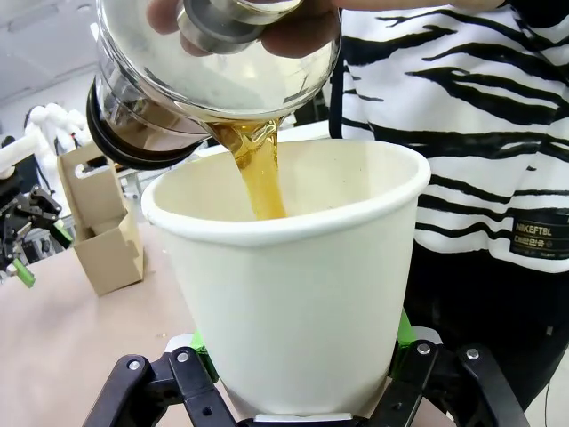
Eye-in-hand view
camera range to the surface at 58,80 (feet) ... 15
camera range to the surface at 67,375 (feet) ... 1
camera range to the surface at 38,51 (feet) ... 9
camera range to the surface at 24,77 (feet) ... 12
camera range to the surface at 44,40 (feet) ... 9
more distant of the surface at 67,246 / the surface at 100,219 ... surface at 100,219
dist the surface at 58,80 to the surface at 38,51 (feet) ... 7
